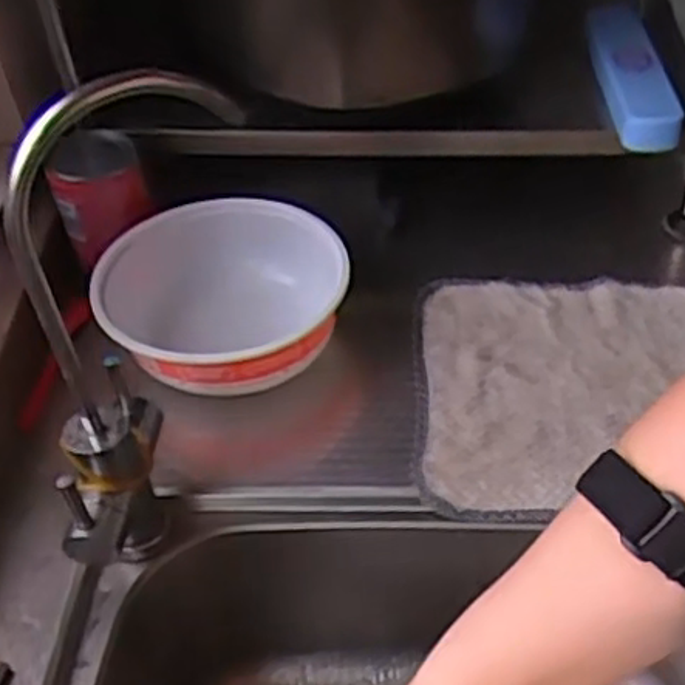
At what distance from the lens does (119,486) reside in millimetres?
545

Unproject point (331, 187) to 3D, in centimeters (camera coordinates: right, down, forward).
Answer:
(-0.7, -12.5, 80.8)

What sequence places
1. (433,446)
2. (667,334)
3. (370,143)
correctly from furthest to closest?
1. (370,143)
2. (667,334)
3. (433,446)

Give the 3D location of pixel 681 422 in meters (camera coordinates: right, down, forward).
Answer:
(0.129, 0.030, 0.344)

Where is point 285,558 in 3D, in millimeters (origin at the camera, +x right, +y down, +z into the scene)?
(-39, 147, 625)

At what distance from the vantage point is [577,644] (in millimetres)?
347

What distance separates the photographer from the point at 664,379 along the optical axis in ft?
2.177

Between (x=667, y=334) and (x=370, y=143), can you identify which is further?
(x=370, y=143)

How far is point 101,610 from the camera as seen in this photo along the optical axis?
566 mm

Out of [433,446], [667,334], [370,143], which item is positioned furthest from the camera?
[370,143]

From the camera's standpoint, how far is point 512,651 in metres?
0.351

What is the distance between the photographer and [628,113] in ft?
2.365

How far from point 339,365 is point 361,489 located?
15.1cm

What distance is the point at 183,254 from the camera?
0.738 metres

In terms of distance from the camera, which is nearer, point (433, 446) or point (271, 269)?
point (433, 446)

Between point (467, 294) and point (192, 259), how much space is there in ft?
0.697

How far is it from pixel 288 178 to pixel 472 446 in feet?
0.973

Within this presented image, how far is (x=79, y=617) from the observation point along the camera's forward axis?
541 mm

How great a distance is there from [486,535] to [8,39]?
496mm

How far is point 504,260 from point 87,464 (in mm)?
464

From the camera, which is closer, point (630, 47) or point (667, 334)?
point (667, 334)

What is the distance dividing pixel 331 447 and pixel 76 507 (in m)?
0.186

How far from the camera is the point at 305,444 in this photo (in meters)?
0.703
